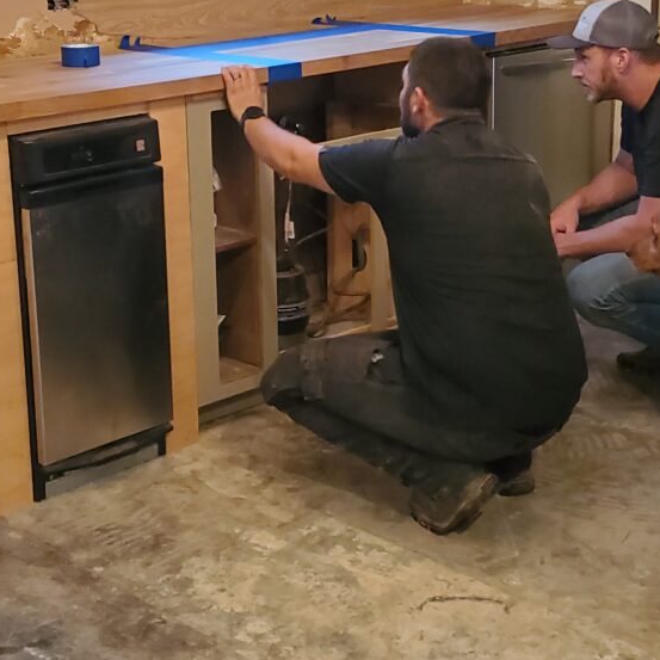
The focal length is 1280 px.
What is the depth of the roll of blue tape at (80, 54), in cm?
328.5
